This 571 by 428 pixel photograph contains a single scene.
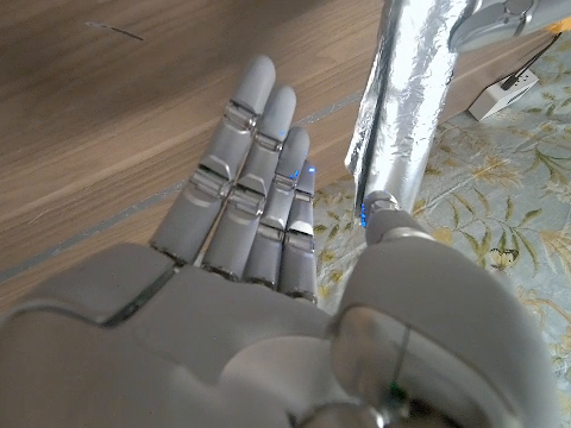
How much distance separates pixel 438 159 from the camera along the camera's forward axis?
65.1 cm

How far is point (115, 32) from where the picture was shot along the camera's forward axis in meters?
0.20

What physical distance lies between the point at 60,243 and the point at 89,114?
0.654ft

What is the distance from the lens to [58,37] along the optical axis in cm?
18.4

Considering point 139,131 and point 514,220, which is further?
point 514,220

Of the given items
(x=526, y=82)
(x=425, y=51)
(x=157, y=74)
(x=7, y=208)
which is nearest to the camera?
(x=425, y=51)

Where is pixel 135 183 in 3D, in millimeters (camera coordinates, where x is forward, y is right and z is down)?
(326, -189, -35)

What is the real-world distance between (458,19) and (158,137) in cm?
27.6

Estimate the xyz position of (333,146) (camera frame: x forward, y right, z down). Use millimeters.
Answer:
(518, 92, -119)

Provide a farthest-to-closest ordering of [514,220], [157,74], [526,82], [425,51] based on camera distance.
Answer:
[526,82]
[514,220]
[157,74]
[425,51]

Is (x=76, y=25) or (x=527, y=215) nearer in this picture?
(x=76, y=25)

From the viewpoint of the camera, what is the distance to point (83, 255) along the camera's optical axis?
385 mm

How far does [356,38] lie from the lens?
1.083 feet

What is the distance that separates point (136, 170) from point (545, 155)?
2.736 ft

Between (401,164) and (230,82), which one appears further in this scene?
(230,82)

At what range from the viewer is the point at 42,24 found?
0.17 metres

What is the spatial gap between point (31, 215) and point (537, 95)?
3.577ft

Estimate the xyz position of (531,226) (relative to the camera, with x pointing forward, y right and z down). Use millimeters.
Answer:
(534, 483, 24)

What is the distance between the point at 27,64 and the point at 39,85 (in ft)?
0.05

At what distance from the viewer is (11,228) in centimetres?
28.3

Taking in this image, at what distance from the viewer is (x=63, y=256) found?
363mm

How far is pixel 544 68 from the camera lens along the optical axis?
2.403 ft

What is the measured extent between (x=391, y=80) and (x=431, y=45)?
2.6 centimetres
